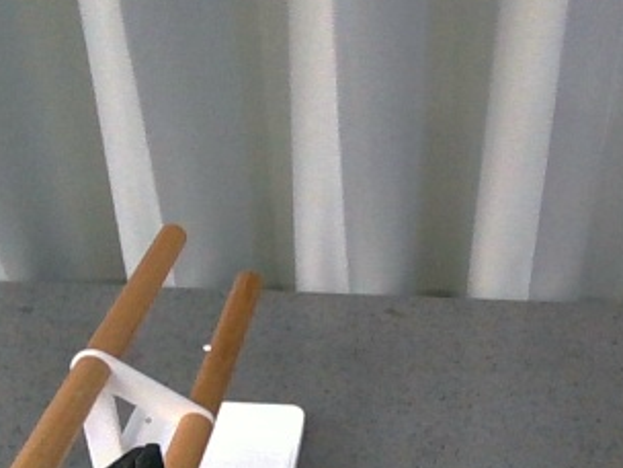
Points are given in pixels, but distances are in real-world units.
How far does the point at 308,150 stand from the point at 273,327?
5.37 inches

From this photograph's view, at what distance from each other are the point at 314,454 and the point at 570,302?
0.275 m

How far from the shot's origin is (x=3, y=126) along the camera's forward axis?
659 mm

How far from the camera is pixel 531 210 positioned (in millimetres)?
620

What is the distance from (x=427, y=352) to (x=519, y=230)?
12.4cm

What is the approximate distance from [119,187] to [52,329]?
11.8 cm

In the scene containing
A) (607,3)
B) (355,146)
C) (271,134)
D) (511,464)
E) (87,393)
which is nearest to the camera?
(87,393)

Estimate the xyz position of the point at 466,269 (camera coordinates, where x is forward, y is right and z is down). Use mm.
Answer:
(682, 131, 30)

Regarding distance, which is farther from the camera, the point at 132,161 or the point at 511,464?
the point at 132,161

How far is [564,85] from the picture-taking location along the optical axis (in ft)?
1.877

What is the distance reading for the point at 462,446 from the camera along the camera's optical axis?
0.501 m

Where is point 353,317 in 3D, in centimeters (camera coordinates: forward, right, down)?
(64.3, 3.4, 6.6)

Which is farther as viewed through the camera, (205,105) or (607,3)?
(205,105)

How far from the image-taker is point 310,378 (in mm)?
571

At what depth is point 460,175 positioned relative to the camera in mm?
645

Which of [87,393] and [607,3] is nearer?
[87,393]

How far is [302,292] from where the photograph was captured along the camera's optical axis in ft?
2.272

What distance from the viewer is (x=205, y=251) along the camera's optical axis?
681 millimetres

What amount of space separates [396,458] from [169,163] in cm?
28.0

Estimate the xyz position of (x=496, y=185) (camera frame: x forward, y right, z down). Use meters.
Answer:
(0.620, 0.142, -0.037)

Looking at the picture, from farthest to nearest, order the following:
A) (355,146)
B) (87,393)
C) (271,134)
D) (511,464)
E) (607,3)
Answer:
(271,134)
(355,146)
(607,3)
(511,464)
(87,393)

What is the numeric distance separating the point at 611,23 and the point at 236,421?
36.8cm

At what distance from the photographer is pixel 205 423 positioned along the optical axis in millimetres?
356
